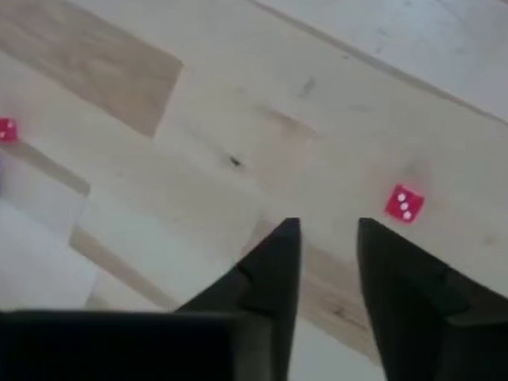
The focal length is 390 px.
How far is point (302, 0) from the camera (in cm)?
18.7
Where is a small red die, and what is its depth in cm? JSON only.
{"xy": [405, 202], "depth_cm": 17.3}
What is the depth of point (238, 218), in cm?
20.9
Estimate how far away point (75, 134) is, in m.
0.229
